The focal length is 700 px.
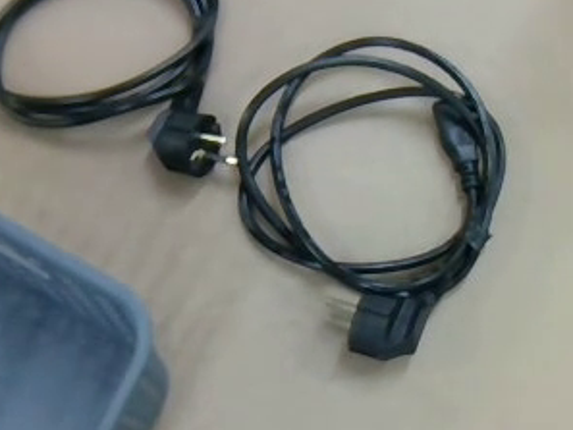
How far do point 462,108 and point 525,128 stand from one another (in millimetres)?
53

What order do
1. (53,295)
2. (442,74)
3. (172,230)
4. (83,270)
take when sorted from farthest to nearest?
(442,74) > (172,230) > (53,295) > (83,270)

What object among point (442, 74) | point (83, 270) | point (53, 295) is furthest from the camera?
point (442, 74)

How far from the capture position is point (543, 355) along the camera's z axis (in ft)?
1.262

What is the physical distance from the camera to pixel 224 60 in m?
0.446

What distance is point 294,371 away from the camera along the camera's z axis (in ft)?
1.249

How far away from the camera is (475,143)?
0.414 meters

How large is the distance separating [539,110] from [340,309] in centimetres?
18.9

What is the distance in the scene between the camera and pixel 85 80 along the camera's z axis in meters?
0.441

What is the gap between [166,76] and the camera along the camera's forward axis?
16.69 inches

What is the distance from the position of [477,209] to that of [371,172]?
0.067 metres

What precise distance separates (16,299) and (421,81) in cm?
27.8

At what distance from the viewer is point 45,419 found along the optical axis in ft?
1.205

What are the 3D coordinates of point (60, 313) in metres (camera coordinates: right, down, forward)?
(-0.131, 0.053, 0.387)

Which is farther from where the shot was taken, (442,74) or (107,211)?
(442,74)

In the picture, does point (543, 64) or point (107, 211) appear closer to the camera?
point (107, 211)

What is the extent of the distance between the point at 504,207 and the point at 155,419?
24.1 cm

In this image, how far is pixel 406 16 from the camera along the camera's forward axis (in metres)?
0.460

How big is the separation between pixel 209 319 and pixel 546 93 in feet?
0.867

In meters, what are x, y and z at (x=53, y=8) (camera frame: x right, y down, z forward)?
(-0.163, -0.148, 0.461)

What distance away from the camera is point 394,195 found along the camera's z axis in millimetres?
416

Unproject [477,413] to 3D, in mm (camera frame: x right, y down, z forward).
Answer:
(108, 111, 373)

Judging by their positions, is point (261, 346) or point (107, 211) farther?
point (107, 211)
